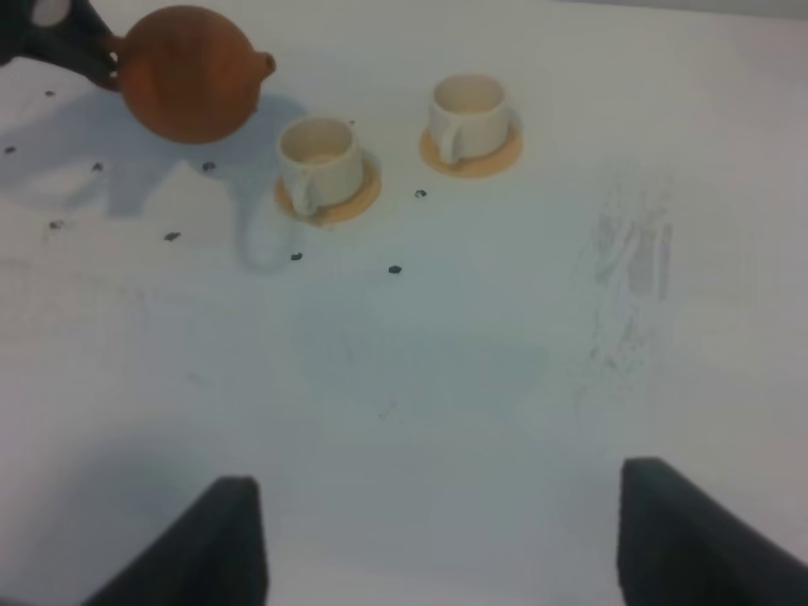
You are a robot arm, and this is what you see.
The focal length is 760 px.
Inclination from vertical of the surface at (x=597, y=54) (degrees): 90
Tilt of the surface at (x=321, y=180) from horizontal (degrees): 88
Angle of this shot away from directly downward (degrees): 42
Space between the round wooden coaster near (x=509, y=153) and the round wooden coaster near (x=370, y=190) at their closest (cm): 3.5
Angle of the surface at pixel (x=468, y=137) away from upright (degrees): 3
